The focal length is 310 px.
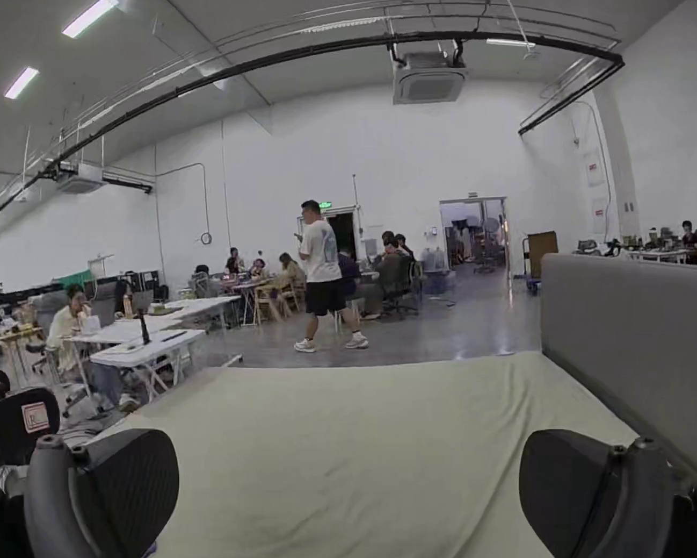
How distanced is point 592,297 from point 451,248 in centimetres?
681.8

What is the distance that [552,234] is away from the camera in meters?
4.772

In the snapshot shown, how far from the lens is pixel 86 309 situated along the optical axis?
188.3 centimetres

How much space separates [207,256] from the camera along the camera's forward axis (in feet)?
26.237

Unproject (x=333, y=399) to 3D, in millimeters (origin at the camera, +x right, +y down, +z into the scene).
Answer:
(-63, 519, 1248)

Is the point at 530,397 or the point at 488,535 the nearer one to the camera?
the point at 488,535

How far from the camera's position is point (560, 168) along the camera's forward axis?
634.2 cm

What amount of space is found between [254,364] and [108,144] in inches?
348.72

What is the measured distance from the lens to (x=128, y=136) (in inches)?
269.06

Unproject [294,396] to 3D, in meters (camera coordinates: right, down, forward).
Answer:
(-0.245, 0.533, 1.309)

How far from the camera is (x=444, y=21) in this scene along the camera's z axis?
12.842 ft

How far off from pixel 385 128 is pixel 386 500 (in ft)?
25.322

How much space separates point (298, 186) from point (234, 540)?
299.32 inches

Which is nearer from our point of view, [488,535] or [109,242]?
[488,535]

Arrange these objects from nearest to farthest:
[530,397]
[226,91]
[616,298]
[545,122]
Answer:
[616,298], [530,397], [226,91], [545,122]

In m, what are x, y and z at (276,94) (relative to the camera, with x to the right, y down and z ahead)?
(-1.851, -4.740, 6.822)

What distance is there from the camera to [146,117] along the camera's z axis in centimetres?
620.9

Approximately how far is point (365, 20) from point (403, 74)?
2.871 ft

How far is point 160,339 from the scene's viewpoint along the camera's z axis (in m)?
1.534

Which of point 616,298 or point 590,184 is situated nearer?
point 616,298

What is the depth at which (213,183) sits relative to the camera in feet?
25.474

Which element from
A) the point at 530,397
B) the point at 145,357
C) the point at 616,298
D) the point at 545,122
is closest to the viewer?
the point at 616,298

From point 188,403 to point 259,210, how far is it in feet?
22.915
